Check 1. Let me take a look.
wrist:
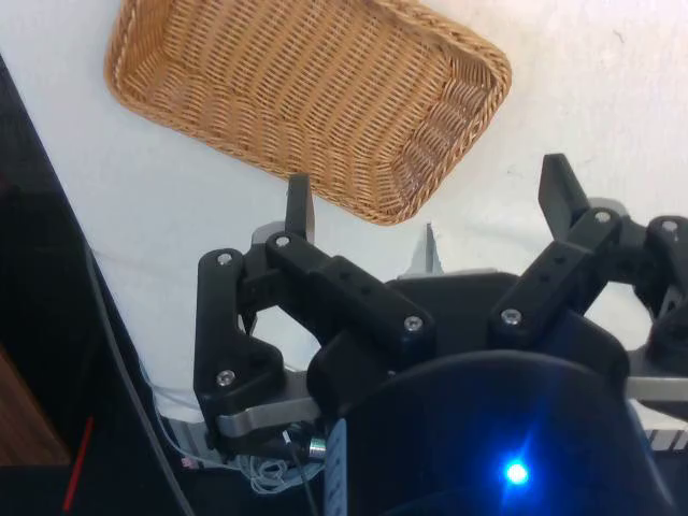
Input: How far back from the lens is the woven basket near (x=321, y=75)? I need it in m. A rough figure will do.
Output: Around 0.58 m.
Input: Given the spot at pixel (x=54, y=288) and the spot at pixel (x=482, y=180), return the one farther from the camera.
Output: The more distant is the spot at pixel (x=54, y=288).
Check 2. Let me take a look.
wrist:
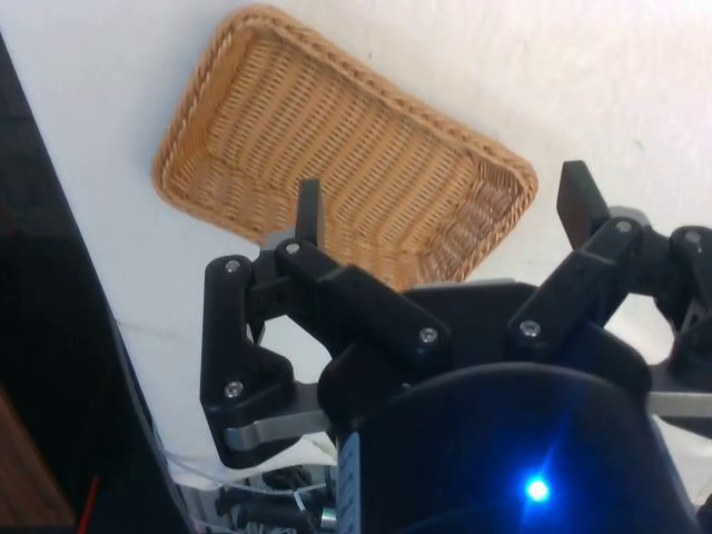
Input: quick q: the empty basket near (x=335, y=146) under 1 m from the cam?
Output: yes
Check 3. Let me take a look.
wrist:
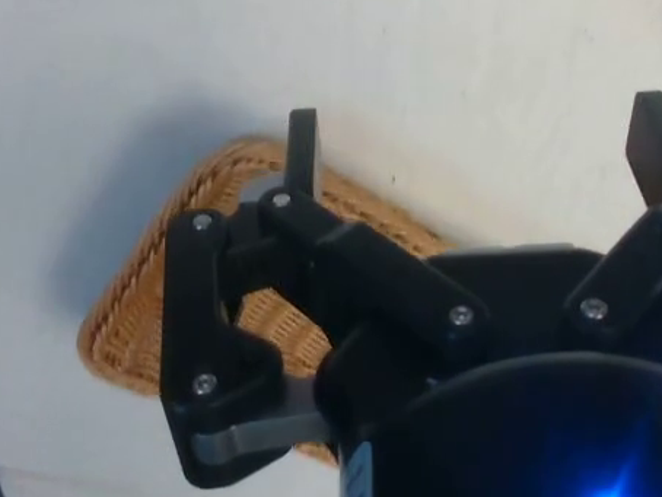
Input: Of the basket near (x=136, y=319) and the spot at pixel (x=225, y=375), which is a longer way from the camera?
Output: The basket near (x=136, y=319), it's more distant.
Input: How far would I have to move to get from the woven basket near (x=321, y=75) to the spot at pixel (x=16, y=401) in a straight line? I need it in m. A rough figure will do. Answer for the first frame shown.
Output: It's about 0.75 m.
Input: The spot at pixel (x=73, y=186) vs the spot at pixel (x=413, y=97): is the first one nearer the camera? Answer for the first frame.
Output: no
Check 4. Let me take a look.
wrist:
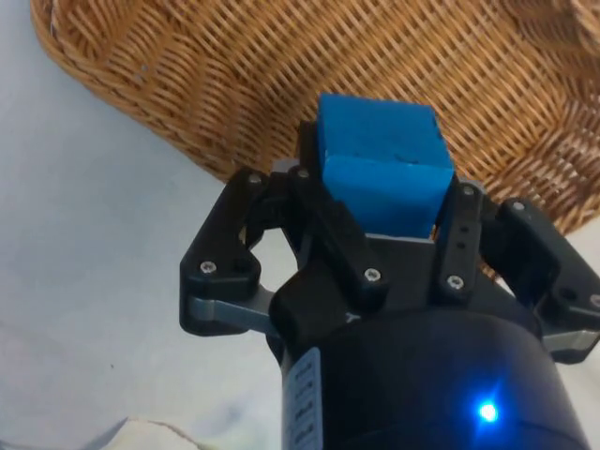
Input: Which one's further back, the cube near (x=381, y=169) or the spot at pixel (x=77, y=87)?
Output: the spot at pixel (x=77, y=87)
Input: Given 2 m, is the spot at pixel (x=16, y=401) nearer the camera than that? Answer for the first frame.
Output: yes
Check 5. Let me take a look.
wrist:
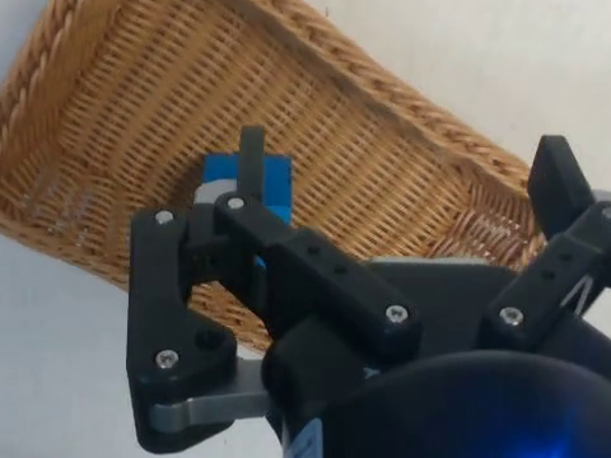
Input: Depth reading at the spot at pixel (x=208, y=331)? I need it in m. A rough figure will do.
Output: Around 0.15 m.
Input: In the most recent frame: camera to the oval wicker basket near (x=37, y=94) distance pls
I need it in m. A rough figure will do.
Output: Approximately 0.38 m.
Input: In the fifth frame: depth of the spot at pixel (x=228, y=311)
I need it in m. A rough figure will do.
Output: 0.47 m, roughly.
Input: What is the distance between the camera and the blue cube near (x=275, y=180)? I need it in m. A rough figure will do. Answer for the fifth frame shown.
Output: About 0.42 m.
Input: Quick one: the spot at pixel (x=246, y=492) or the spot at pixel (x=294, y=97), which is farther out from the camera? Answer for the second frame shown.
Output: Probably the spot at pixel (x=246, y=492).
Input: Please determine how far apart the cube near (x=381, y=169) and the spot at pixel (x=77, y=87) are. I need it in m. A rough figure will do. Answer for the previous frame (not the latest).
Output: Roughly 0.23 m in a straight line.
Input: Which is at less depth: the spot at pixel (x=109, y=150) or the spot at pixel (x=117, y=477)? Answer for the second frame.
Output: Should be the spot at pixel (x=109, y=150).
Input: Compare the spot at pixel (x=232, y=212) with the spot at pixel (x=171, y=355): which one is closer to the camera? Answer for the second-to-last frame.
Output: The spot at pixel (x=232, y=212).
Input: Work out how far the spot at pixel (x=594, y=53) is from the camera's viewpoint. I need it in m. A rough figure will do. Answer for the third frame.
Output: Estimated at 0.48 m.
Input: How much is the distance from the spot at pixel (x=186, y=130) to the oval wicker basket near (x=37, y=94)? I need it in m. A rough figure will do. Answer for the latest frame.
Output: The distance is about 0.09 m.
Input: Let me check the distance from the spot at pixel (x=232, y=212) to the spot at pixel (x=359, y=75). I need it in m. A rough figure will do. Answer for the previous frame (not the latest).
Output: Around 0.17 m.
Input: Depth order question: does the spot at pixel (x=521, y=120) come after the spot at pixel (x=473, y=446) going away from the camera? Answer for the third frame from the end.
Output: yes
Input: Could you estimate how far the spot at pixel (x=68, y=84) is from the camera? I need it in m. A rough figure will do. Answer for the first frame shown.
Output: The spot at pixel (x=68, y=84) sits about 0.60 m away.
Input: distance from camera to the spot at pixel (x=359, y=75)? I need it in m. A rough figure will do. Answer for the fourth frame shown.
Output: The spot at pixel (x=359, y=75) sits about 0.32 m away.
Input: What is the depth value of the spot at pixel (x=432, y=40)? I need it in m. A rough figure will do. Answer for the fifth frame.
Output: 0.43 m or so.
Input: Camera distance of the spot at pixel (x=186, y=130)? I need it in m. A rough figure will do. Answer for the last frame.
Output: Maybe 0.44 m.
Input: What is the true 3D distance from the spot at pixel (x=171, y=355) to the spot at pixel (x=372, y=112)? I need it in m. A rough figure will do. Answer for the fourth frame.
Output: They're about 0.37 m apart.
